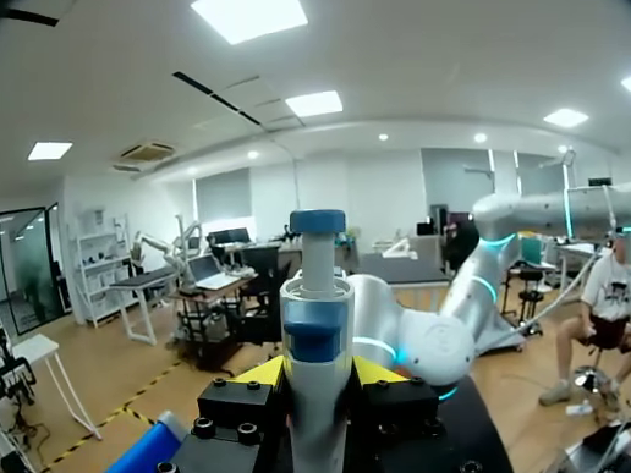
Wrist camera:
1. Compute the depth of the point at column 406, row 124 in camera coordinates. Measure in meters. Leave out the unit.
3.43
2. What distance is there between the point at column 435, row 126 and the point at column 538, row 274 in meters? Leave out the unit.
2.62
3. Looking at this photo, is the white-and-blue pipette @ column 316, row 323 farther from the camera than the point at column 435, row 126? True or false?
False.
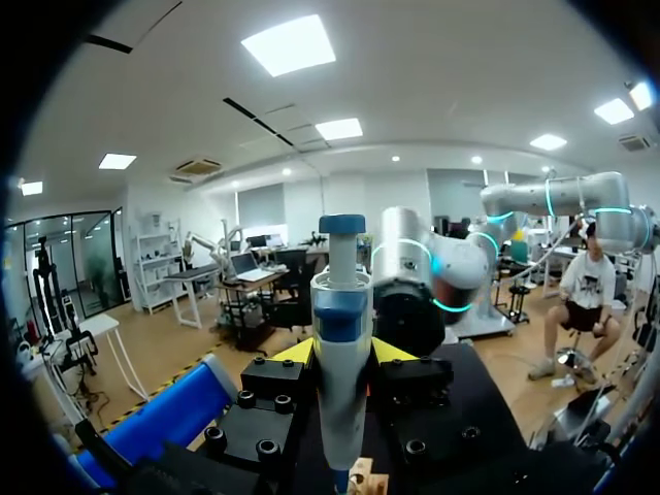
4. Compute the depth of the point at column 275, row 337 in camera coordinates. Measure in meters. Leave out the unit.
2.32
5. What distance is there between the point at column 312, row 187 and the point at column 297, row 256 in meters? Leave out the unit.
2.37
6. Looking at this photo, is the point at column 265, row 283 farther from the camera than the point at column 312, row 187? True or false?
False.
